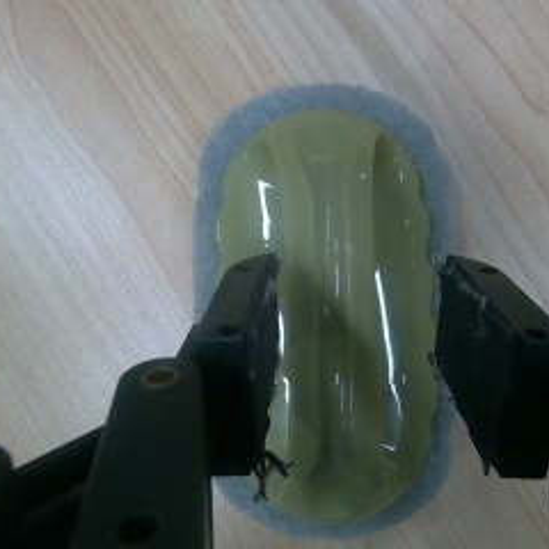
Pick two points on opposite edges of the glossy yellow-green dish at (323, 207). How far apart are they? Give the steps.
Physical size ≈ 10.7 cm
Edge pixels: (299, 116), (379, 510)
Size in pixels = √((379 - 299)² + (510 - 116)²) = 402 px
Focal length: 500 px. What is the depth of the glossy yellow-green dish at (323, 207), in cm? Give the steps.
Depth = focal length × physical size / size in pixels = 500 × 10.7 / 402 = 13.3 cm
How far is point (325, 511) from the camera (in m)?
0.13
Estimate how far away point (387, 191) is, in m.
0.14
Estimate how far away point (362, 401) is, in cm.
12.8
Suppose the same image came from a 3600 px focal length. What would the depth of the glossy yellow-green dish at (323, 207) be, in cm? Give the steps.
Depth = focal length × physical size / size in pixels = 3600 × 10.7 / 402 = 95.8 cm
